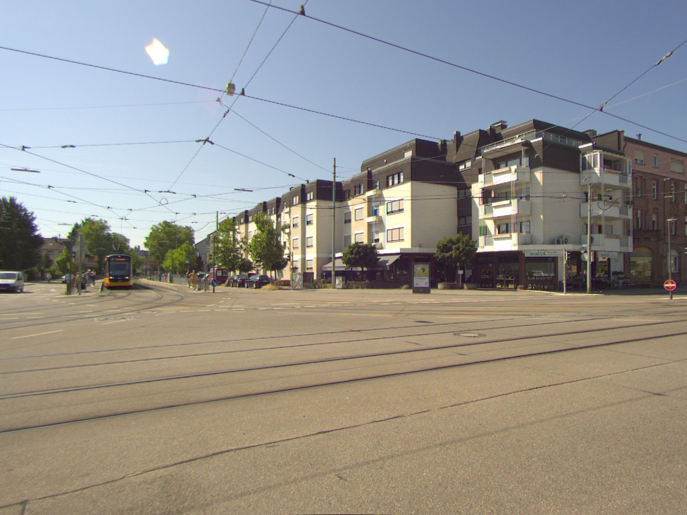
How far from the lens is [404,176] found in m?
41.7

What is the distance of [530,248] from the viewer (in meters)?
35.2

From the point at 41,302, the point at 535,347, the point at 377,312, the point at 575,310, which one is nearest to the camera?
the point at 535,347

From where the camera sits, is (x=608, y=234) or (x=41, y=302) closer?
(x=41, y=302)

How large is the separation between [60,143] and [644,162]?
5095cm

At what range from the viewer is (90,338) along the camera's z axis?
9272mm

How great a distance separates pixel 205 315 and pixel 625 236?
39584 millimetres

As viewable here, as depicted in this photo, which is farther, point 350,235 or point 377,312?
point 350,235

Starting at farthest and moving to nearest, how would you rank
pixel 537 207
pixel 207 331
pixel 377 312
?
pixel 537 207, pixel 377 312, pixel 207 331

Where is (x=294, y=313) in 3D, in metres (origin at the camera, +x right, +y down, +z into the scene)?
(-1.64, 1.80, 14.11)

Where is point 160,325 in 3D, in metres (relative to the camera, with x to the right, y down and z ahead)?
(-4.88, 1.74, 11.28)

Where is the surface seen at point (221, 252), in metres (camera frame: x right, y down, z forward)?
(-16.31, -0.55, 56.53)

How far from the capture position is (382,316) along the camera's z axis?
1358cm

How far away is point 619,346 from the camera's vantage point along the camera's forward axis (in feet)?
26.9

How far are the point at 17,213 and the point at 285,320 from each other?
8775 cm

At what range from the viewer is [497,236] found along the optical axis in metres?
37.1

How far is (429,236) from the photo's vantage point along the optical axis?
4243 centimetres

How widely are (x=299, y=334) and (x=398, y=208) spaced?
112ft

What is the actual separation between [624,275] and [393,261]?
21.9 meters

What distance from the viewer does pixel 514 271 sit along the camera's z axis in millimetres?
37489

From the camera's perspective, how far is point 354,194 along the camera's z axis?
162ft

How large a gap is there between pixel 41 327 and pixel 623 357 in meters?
13.3

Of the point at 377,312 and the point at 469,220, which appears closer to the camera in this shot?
the point at 377,312
